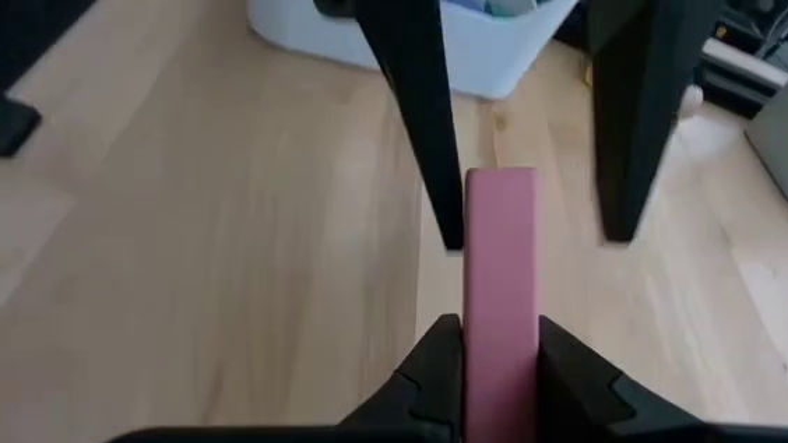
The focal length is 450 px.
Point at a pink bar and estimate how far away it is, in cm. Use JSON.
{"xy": [500, 340], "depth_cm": 8.5}
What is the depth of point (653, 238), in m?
0.30
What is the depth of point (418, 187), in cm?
24.6
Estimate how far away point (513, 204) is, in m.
0.09
